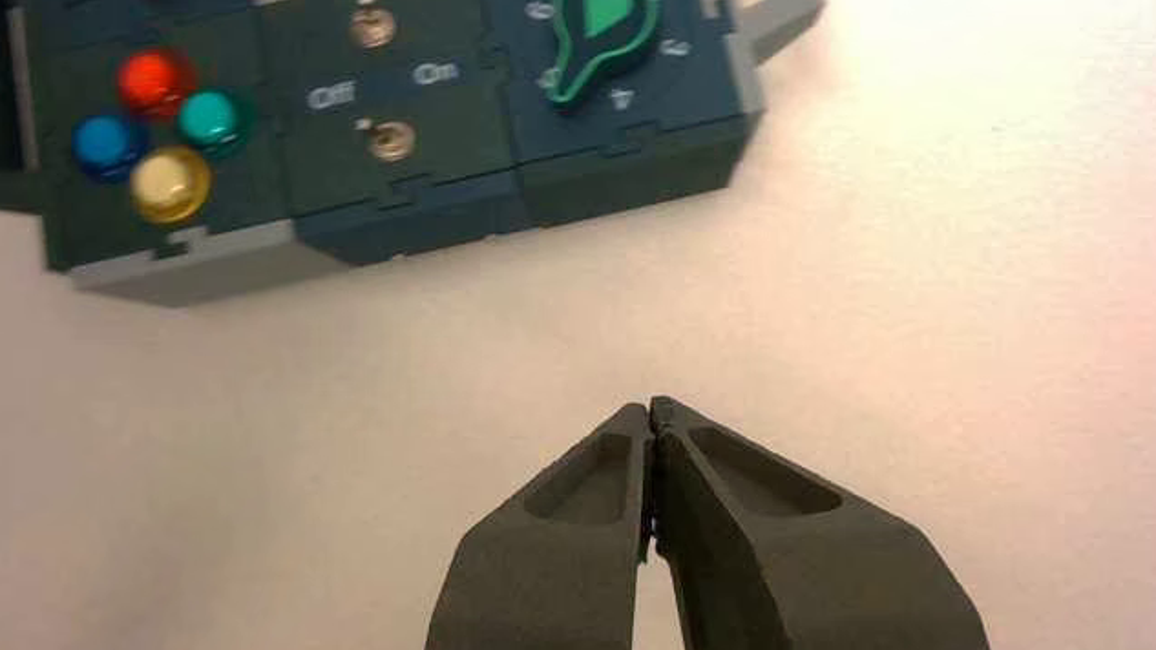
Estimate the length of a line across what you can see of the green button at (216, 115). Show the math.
Real span ≈ 2.4 cm
Endpoints: (184, 132), (236, 106)
Span in pixels = √((236 - 184)² + (132 - 106)²) = 58 px
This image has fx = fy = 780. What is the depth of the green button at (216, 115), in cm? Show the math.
Distance from the camera = focal length · real span / span in pixels = 780 · 2.4 / 58 = 32.3 cm
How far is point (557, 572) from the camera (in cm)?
7.6
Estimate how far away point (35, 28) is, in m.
0.348
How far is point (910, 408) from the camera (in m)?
0.393
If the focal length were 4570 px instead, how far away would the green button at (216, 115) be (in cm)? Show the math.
Distance from the camera = focal length · real span / span in pixels = 4570 · 2.4 / 58 = 189.1 cm
